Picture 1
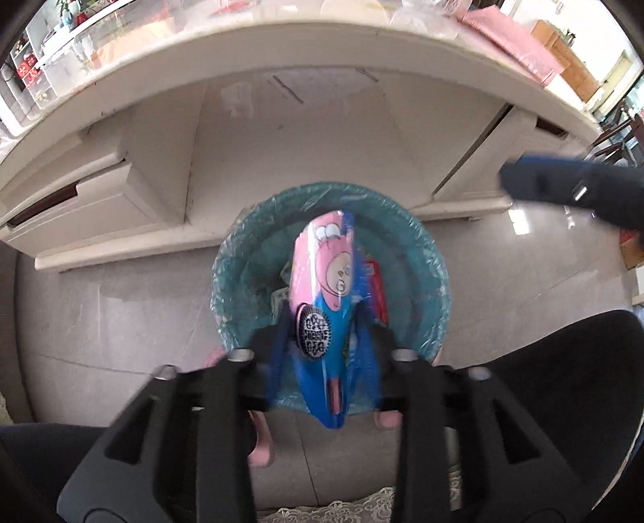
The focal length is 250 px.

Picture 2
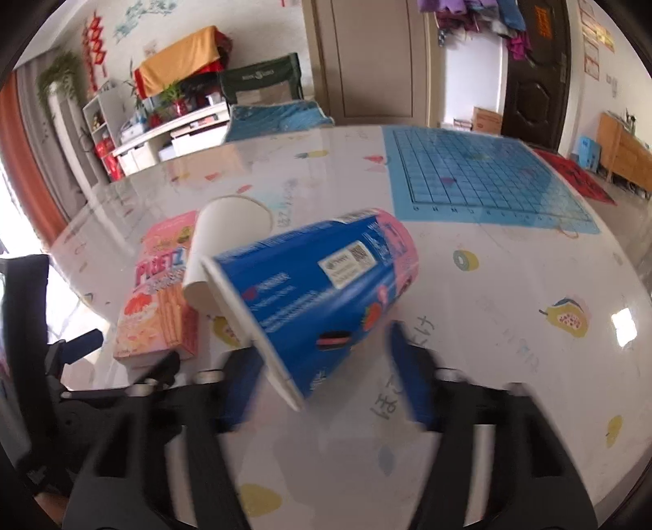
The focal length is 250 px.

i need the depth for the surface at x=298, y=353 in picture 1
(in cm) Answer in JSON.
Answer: {"answer_cm": 12}
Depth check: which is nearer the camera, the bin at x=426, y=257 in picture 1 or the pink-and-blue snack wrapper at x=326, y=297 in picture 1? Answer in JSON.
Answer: {"answer": "pink-and-blue snack wrapper"}
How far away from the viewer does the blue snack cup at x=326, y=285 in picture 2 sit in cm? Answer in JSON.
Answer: {"answer_cm": 10}
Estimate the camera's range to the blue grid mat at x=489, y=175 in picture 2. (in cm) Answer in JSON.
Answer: {"answer_cm": 31}
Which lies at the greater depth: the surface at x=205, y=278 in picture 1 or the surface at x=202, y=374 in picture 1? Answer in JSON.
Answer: {"answer": "surface at x=205, y=278 in picture 1"}
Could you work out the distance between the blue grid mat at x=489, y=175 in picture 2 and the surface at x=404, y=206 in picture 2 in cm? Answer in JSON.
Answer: {"answer_cm": 18}
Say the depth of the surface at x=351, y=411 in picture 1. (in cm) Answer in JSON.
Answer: {"answer_cm": 20}
